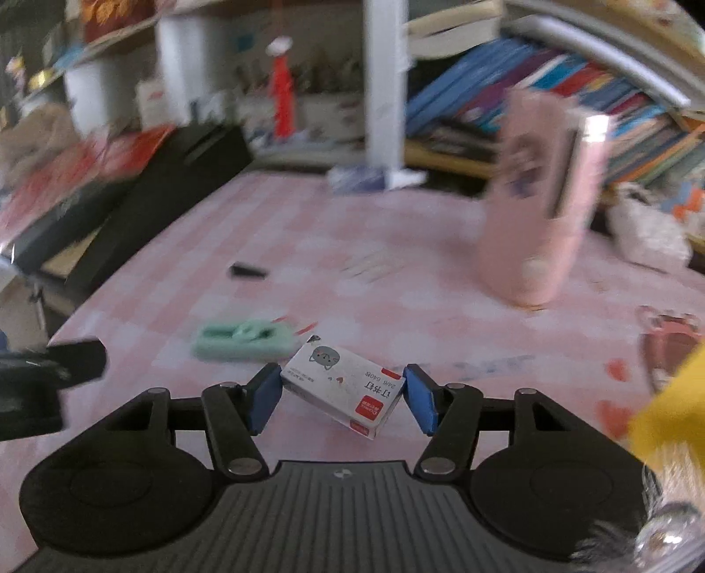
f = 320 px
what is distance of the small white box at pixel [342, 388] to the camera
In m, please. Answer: 0.132 m
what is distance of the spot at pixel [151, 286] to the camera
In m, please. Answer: 0.266 m
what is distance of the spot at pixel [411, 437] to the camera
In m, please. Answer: 0.165 m
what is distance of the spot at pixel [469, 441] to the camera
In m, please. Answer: 0.065 m
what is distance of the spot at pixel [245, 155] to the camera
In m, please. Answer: 0.476 m
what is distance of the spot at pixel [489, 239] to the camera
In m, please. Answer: 0.240 m
